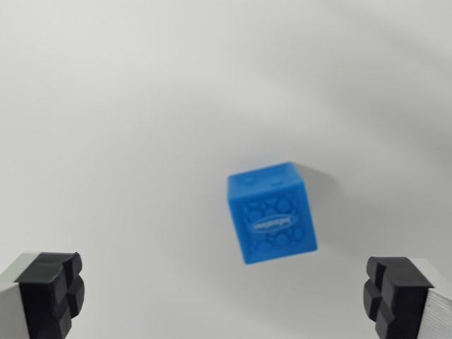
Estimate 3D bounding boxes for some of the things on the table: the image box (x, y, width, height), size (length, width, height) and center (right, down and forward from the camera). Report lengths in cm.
- blue cube: [228, 162, 89, 101]; [5.3, 5.2, 5.2]; [3.3, 2.9, 27.1] cm

